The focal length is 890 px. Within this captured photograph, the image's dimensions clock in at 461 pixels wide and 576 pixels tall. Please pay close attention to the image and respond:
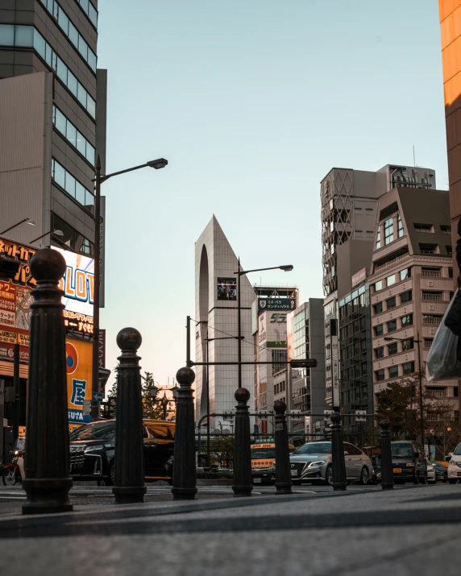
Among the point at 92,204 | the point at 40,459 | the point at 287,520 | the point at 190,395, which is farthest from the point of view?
the point at 92,204

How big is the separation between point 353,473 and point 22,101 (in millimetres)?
33707

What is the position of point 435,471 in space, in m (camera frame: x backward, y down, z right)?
(-43.16, 8.91, 9.95)

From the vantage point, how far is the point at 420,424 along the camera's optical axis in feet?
245

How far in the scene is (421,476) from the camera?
3484cm

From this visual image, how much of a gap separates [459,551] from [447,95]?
233ft

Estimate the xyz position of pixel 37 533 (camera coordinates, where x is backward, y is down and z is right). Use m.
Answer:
(-2.52, 0.70, -0.55)

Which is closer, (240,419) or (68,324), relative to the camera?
(240,419)

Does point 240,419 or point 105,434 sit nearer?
point 240,419

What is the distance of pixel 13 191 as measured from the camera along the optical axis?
5172 cm

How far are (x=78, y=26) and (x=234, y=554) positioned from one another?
209 feet

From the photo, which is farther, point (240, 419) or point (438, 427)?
point (438, 427)

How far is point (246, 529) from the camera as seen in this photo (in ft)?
7.16

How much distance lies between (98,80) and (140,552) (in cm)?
6885

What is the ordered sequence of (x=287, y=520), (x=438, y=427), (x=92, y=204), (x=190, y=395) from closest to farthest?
(x=287, y=520)
(x=190, y=395)
(x=92, y=204)
(x=438, y=427)

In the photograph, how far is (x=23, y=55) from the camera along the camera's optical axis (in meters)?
54.1

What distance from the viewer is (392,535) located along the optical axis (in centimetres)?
183

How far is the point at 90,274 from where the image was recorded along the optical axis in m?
51.6

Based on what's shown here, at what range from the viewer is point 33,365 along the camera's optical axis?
4793 millimetres

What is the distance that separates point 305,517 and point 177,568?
0.93 m

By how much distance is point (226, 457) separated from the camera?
4806 cm

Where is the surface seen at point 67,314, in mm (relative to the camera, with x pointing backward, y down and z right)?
(-48844, 1460, -8959)

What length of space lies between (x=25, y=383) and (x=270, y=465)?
79.7 ft
